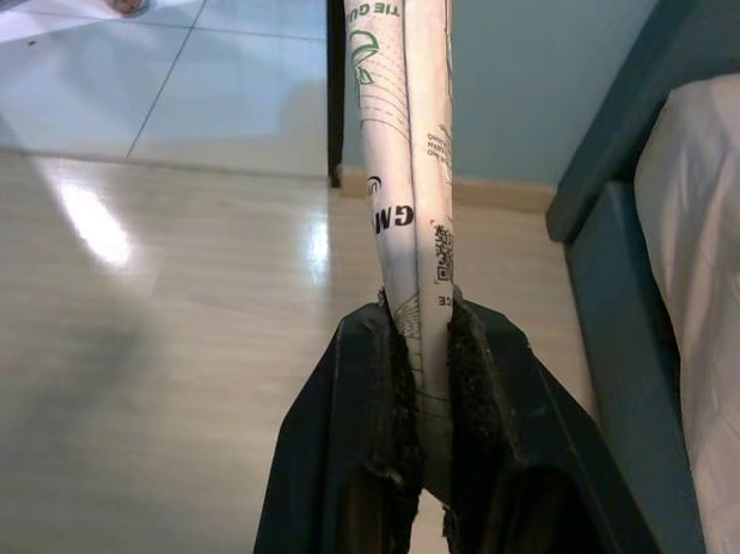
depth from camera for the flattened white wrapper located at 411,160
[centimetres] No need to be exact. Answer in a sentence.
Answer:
Measured from the camera, the flattened white wrapper located at 411,160 is 9 centimetres away.
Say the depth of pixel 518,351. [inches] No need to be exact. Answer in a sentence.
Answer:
The estimated depth of pixel 518,351 from the camera is 3 inches.
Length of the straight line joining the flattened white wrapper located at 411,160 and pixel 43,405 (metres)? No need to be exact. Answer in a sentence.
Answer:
A string stretched from the flattened white wrapper located at 411,160 to pixel 43,405 would measure 0.94 metres.
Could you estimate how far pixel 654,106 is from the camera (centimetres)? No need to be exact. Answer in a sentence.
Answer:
Pixel 654,106 appears at a camera distance of 69 centimetres.
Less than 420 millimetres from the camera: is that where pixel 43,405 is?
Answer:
No.
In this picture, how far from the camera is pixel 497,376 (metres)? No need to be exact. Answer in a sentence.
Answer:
The camera is separated from pixel 497,376 by 0.07 metres.
